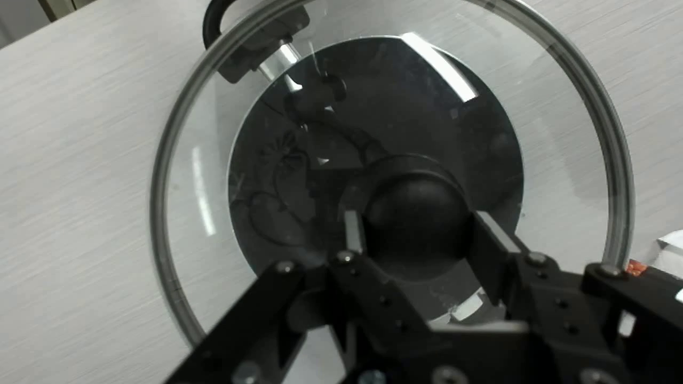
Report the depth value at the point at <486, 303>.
About 21.5 cm from the camera.
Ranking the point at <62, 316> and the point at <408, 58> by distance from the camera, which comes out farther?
Looks like the point at <62, 316>.
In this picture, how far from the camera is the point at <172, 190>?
That's 20.7 cm.
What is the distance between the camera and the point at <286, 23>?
Close to 20.4 cm.
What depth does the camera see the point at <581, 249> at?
I'd estimate 45.3 cm.
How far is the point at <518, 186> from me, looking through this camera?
The camera is 21.3 cm from the point at <518, 186>.
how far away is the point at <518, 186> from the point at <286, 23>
15.1 cm
